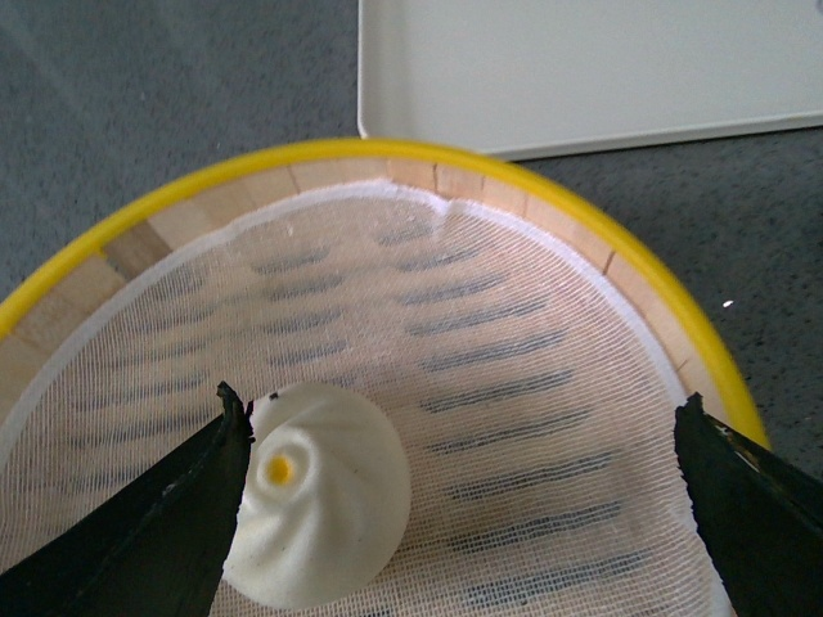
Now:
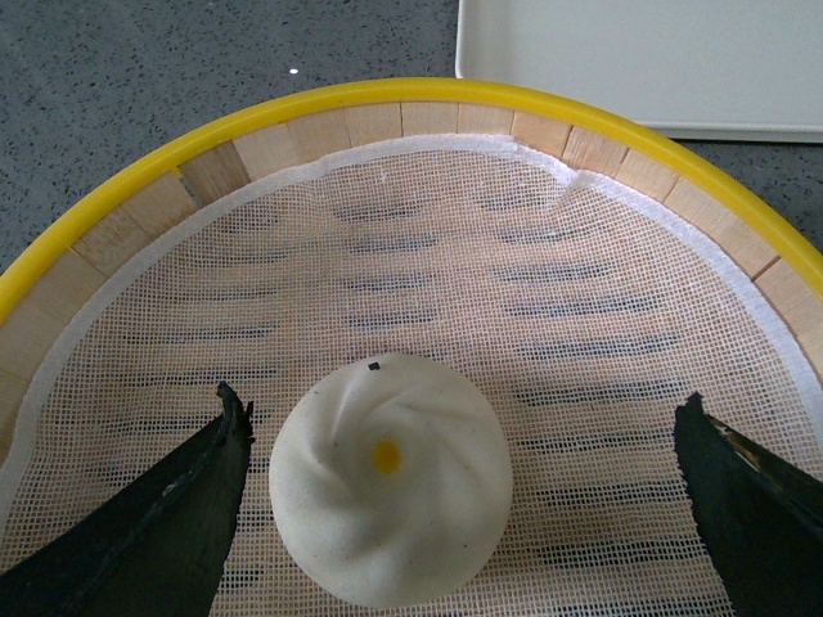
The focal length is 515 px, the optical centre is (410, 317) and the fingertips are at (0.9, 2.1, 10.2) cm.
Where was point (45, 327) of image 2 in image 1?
out of view
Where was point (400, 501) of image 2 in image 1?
[295, 508]
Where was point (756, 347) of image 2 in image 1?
[618, 331]
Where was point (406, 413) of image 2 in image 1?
[296, 431]
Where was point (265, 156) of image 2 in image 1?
[180, 228]
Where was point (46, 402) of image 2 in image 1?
[4, 473]
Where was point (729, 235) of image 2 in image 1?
[576, 238]
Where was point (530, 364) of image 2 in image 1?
[431, 376]
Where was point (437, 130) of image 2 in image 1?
[327, 183]
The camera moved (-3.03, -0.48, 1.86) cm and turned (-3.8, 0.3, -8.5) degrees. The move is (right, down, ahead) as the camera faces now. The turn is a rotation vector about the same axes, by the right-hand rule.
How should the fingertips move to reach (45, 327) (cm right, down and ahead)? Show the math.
Match in image 1: out of view, so can't triangulate
Estimated depth ≈ 13.1 cm
Right of the camera = (x - centre x) * depth / focal length = (45 - 410) * 13.1 / 515 = -9.3 cm
Down from the camera = (y - centre y) * depth / focal length = (327 - 317) * 13.1 / 515 = 0.3 cm
From the fingertips = (right, down, depth) - fingertips = (-9.3, 0.3, 13.1) - (0.9, 2.1, 10.2) = (-10.2, -1.8, 2.9) cm
Between the fingers? no
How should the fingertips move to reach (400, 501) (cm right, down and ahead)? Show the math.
Match in image 1: (295, 508)
Lens distortion: small
With the camera's turn undone = (295, 508) rotated by (3.8, -0.3, 8.5) degrees = (271, 452)
Disparity in x = 271 - 400 = -129 px
Pixels from centre = 271 - 410 = -139 px
Depth = (focal length * move right - pixels from centre * move ahead) / disparity = (515 * (-3.03) - (-139) * 1.86) / (-129) = (-1560.45 - (-258.54)) / (-129) = -1301.91 / (-129) = 10.1 cm
Right of the camera = (x - centre x) * depth / focal length = (400 - 410) * 10.1 / 515 = -0.2 cm
Down from the camera = (y - centre y) * depth / focal length = (501 - 317) * 10.1 / 515 = 3.6 cm
From the fingertips = (right, down, depth) - fingertips = (-0.2, 3.6, 10.1) - (0.9, 2.1, 10.2) = (-1.1, 1.5, -0.1) cm
Between the fingers? maybe
